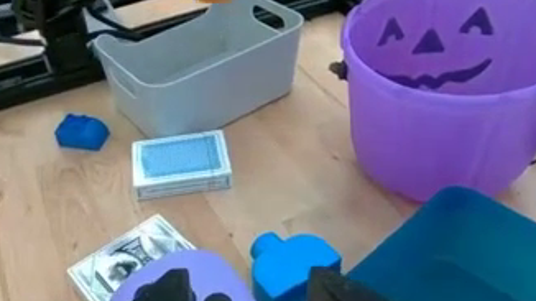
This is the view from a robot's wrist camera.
Relative to the gripper, is the teal bin at pixel x=518, y=291 on the left side? True or false? Answer: False
Reply with right or left: which side of the teal bin at pixel x=518, y=291 is the grey bin at pixel x=201, y=73 on in the image? Answer: Left
In the wrist camera image, which vertical direction is the grey bin at pixel x=201, y=73 from the teal bin at pixel x=518, y=291? Reply with down or up. Answer: Up
